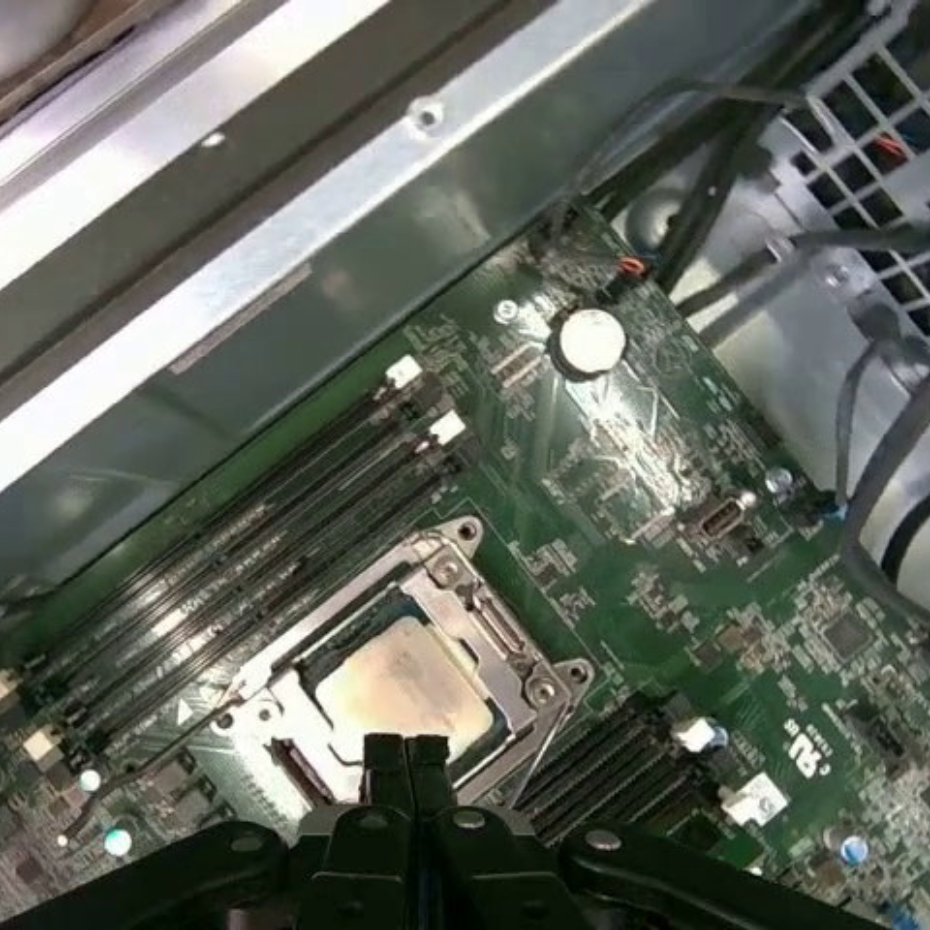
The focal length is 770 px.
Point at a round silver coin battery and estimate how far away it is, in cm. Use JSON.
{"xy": [589, 340], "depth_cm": 23.5}
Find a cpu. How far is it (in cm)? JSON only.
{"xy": [400, 686], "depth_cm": 22.7}
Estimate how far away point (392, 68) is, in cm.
9.0
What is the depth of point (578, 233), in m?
0.242
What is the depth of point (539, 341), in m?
0.240
